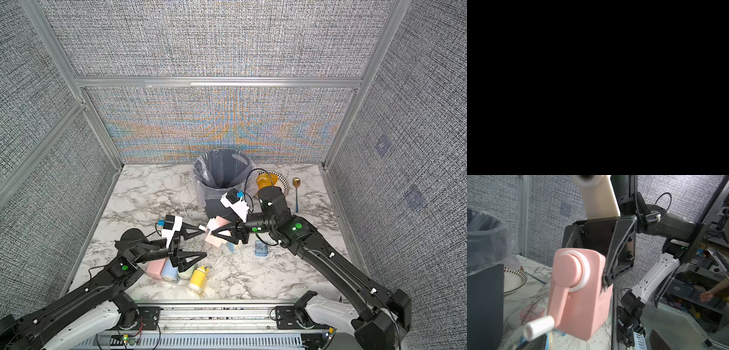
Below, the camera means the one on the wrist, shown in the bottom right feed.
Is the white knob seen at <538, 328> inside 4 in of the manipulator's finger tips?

yes

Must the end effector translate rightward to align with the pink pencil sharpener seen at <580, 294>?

no

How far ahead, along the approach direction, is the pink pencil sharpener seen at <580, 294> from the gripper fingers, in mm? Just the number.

13

